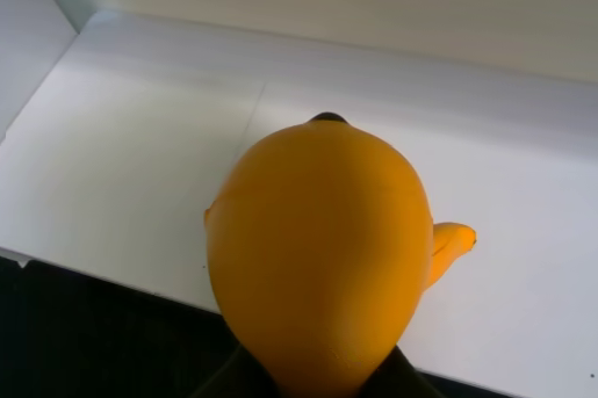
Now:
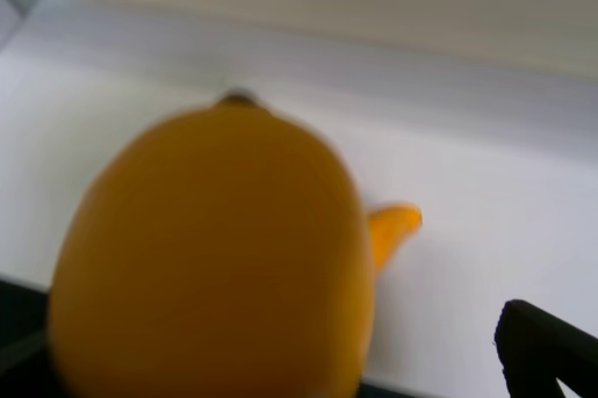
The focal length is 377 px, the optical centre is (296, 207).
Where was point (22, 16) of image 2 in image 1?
[78, 31]
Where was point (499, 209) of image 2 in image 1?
[523, 209]
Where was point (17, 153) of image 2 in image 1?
[74, 153]
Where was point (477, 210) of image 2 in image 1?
[502, 209]
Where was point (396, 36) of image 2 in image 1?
[423, 49]
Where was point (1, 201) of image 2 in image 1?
[61, 195]
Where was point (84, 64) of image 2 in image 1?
[133, 73]
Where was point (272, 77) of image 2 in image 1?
[307, 85]
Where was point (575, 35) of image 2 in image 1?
[594, 47]
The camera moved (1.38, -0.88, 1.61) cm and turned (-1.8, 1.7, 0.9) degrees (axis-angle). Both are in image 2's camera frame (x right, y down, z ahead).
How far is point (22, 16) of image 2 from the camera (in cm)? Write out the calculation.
Same point in image 1: (78, 31)
Lens distortion: small
With the camera's turn undone = (78, 31) rotated by (1.8, -1.7, -0.9) degrees = (56, 17)
Disparity in x = 56 − 22 = 34 px
Pixels from centre = 56 − 296 = -240 px
Depth = (focal length × move right − pixels from centre × move ahead) ÷ disparity = (377 × 1.38 − (-240) × 1.61) ÷ 34 = (520.26 − (-386.4)) ÷ 34 = 906.66 ÷ 34 = 26.7 cm
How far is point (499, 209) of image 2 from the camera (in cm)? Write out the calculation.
Same point in image 1: (523, 209)
Lens distortion: small
With the camera's turn undone = (523, 209) rotated by (1.8, -1.7, -0.9) degrees = (508, 194)
Disparity in y = 194 − 209 = -15 px
Pixels from centre = 194 − 207 = -13 px
Depth = (focal length × move down − pixels from centre × move ahead) ÷ disparity = (377 × (-0.88) − (-13) × 1.61) ÷ (-15) = (-331.76 − (-20.93)) ÷ (-15) = -310.83 ÷ (-15) = 20.7 cm
